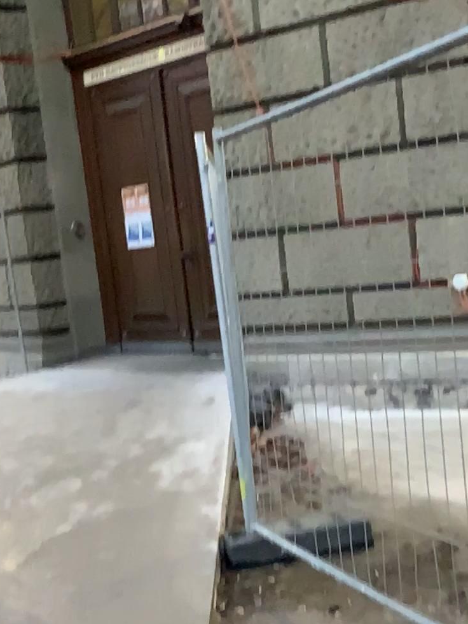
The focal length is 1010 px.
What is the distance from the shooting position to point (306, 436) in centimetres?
398

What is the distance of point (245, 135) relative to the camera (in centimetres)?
415

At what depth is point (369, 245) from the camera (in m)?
3.40

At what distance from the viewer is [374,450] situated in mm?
3539

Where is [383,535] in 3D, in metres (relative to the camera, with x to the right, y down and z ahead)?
(0.53, 0.79, 3.55)

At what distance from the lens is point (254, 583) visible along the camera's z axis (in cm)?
437

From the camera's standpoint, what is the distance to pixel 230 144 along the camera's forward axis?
425cm

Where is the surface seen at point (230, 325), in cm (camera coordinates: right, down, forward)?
(-1, 6, 457)

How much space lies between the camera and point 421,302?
3136mm

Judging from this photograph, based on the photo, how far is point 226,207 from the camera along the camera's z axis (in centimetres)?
440

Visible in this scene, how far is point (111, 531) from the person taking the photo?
4934mm

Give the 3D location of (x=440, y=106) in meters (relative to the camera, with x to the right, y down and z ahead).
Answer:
(0.60, -0.59, 2.92)
